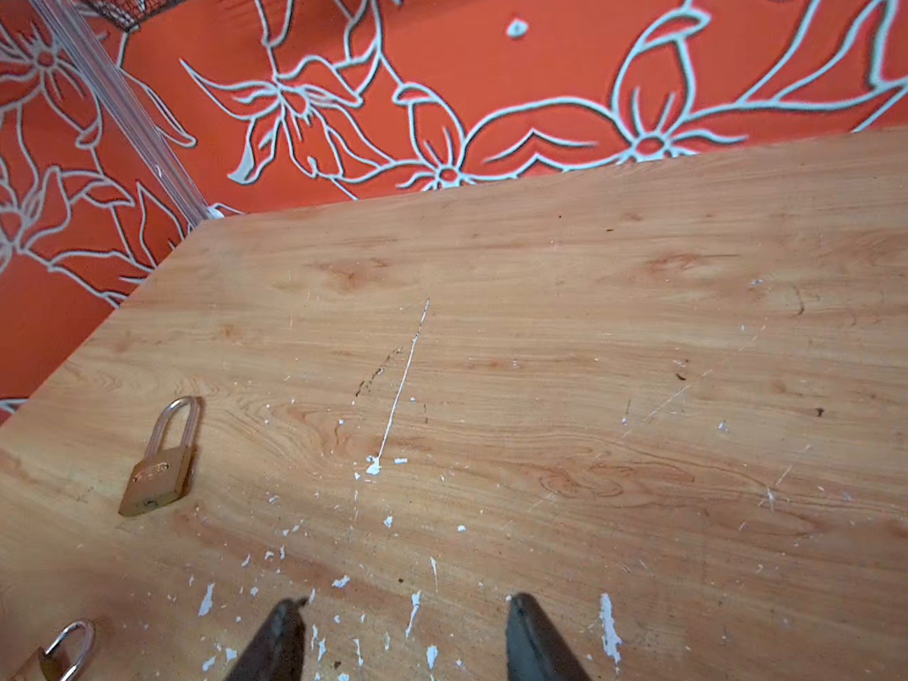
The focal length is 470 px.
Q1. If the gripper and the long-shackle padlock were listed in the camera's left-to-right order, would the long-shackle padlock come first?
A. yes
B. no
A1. A

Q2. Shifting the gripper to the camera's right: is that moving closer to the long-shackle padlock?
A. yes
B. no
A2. B

